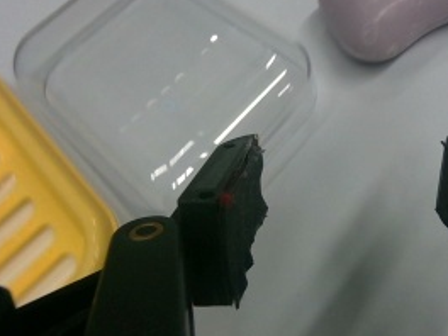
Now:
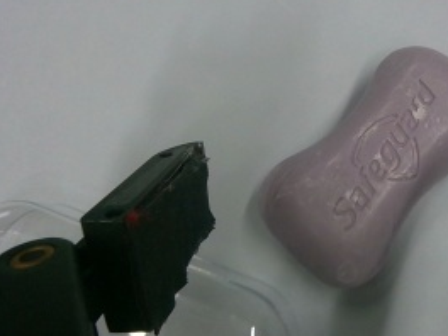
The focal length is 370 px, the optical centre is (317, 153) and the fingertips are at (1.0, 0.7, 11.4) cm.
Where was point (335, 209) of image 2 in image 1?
out of view
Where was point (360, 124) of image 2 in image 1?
out of view
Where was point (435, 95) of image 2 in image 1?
out of view
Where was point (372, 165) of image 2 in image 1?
out of view
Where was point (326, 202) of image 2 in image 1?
out of view
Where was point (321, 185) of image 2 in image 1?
out of view
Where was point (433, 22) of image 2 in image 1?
out of view
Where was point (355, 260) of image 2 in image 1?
[379, 21]
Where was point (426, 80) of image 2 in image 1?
out of view
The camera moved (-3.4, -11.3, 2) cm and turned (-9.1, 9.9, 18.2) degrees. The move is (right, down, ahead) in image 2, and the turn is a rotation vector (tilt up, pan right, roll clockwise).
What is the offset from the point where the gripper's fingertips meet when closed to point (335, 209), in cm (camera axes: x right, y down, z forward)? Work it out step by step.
Same point in image 1: out of view, so can't triangulate
Estimated depth ≈ 12.1 cm
Right of the camera = (x − centre x) × depth ÷ focal length = (335 − 317) × 12.1 ÷ 370 = 0.6 cm
Down from the camera = (y − centre y) × depth ÷ focal length = (209 − 153) × 12.1 ÷ 370 = 1.8 cm
From the fingertips = (right, down, depth) − fingertips = (0.6, 1.8, 12.1) − (1.0, 0.7, 11.4) = (-0.4, 1.1, 0.7) cm
Between the fingers? maybe
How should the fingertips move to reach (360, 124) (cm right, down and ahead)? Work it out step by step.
Same point in image 1: out of view, so can't triangulate
Estimated depth ≈ 13.1 cm
Right of the camera = (x − centre x) × depth ÷ focal length = (360 − 317) × 13.1 ÷ 370 = 1.5 cm
Down from the camera = (y − centre y) × depth ÷ focal length = (124 − 153) × 13.1 ÷ 370 = -1.0 cm
From the fingertips = (right, down, depth) − fingertips = (1.5, -1.0, 13.1) − (1.0, 0.7, 11.4) = (0.5, -1.7, 1.7) cm
Between the fingers? no
